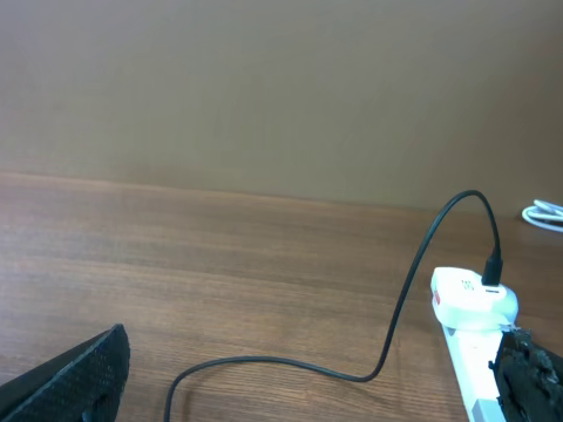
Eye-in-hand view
(1) Has pixel x=196, y=39 got more than 40 cm of space between it and the camera? (yes/no)
Solution: Yes.
(2) Depth estimate for pixel x=298, y=32, please. Reply in plain English.
Solution: It's roughly 53.7 cm from the lens.
(3) depth from camera for pixel x=424, y=345
Reply in plain English.
Solution: 34.6 cm.
(4) Tell me the distance between the camera and pixel x=108, y=227. Reply in plain English.
Solution: It's about 53.4 cm away.
(5) Camera distance of pixel x=116, y=26? Reply in plain English.
Solution: That's 57.1 cm.
(6) Need depth of pixel x=223, y=163 from the camera. Reply in plain English.
Solution: The camera is 64.1 cm from pixel x=223, y=163.
(7) I want to know how far pixel x=256, y=211 is from the camera. Reply in plain English.
Solution: Around 59.3 cm.
